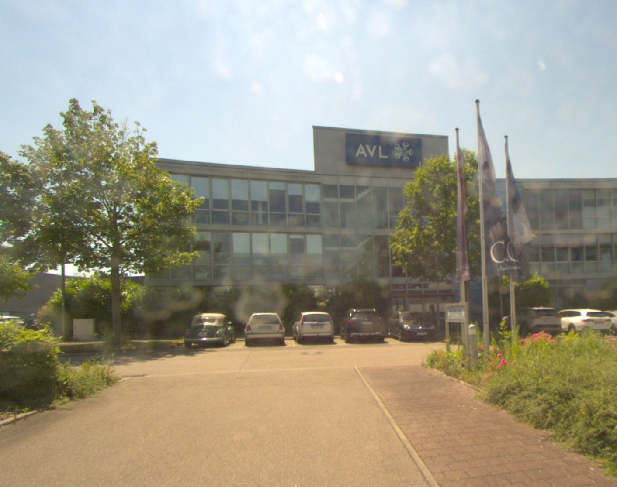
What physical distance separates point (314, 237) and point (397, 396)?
2243 cm

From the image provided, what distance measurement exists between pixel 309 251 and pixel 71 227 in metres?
14.3

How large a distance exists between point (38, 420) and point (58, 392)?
39.3 inches

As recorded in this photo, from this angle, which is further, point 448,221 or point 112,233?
point 448,221

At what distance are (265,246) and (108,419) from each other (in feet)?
72.7

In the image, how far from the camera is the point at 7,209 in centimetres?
1799

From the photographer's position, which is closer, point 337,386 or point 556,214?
point 337,386

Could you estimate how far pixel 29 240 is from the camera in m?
19.3

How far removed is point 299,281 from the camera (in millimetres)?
28458

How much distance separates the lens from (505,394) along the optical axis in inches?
204

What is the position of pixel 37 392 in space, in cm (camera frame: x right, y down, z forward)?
(-450, 265, 793)

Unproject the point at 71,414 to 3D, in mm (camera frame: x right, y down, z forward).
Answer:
(-3906, 2977, 7642)

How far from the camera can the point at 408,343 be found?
18.0m

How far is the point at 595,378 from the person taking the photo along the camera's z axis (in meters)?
4.63

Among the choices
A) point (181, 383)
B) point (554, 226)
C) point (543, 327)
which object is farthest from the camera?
point (554, 226)

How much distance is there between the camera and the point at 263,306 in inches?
986

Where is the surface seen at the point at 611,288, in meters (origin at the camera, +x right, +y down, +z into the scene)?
(21.43, 2.82, 24.06)

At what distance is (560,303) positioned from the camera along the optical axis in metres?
27.4

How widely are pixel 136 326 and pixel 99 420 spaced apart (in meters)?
17.6

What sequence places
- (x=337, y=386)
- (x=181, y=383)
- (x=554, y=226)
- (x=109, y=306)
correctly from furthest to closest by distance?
(x=554, y=226) > (x=109, y=306) > (x=181, y=383) > (x=337, y=386)

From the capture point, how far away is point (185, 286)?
27.9 metres

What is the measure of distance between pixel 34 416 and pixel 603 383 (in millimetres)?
8650

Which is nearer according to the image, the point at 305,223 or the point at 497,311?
the point at 497,311
